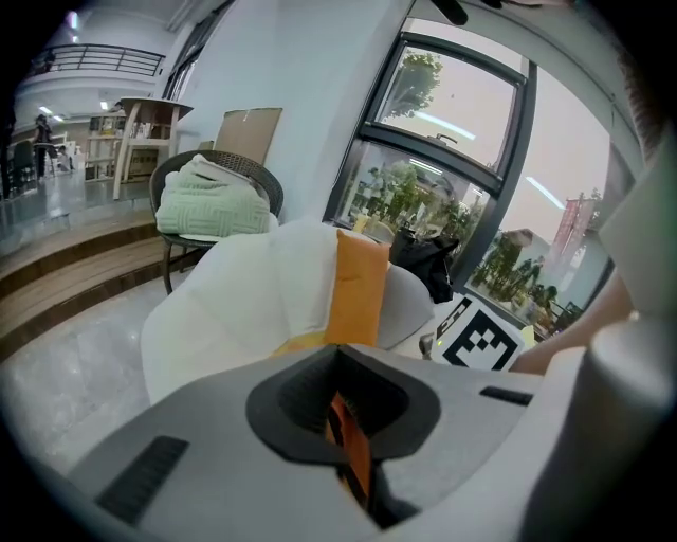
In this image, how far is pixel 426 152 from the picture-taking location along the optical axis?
2.292 ft

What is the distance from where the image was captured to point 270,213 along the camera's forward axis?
597 millimetres

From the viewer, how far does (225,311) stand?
0.33 m

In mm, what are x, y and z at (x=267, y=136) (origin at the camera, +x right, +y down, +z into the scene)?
(-391, -747, 704)

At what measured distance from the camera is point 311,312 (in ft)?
1.70

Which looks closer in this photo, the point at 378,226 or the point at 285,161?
the point at 285,161

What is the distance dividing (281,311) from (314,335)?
0.451 feet

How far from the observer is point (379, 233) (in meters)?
1.05

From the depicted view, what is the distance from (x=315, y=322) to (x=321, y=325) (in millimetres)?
25

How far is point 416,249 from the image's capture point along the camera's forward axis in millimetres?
666

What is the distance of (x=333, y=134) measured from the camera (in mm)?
638

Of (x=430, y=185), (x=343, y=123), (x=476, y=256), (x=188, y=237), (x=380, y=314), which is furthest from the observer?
(x=430, y=185)

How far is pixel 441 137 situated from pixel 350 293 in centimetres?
101.0

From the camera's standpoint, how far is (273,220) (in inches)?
21.92

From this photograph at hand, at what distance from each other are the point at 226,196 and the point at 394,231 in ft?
3.07

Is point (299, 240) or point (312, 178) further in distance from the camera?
point (312, 178)

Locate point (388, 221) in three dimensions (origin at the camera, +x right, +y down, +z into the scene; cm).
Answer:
(34.3, -31.1, 100.6)

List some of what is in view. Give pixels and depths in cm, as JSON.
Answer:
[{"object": "green blanket", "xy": [213, 200], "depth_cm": 40.3}]
